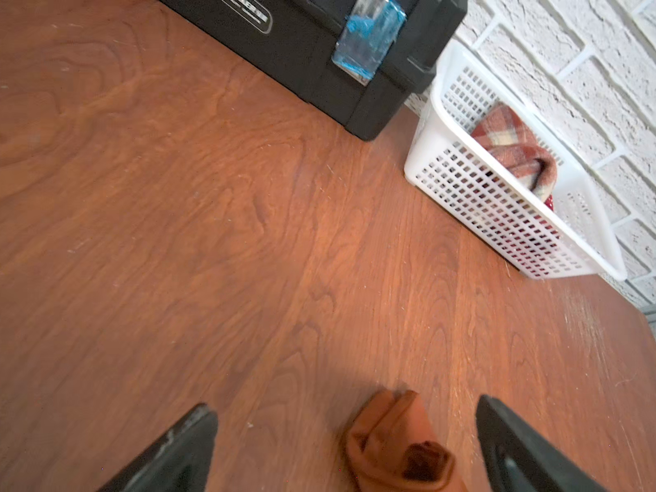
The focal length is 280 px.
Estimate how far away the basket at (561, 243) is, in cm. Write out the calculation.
Real size: about 30.7 cm
Opposite edges: (426, 103), (604, 272)
Size in pixels = sqrt((604 - 426)^2 + (272 - 103)^2) = 245 px
Distance from the camera = focal length * real size / size in pixels = 280 * 30.7 / 245 = 35.1 cm
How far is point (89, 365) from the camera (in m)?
0.15
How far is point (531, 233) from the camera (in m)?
0.37
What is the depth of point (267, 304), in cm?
21.9
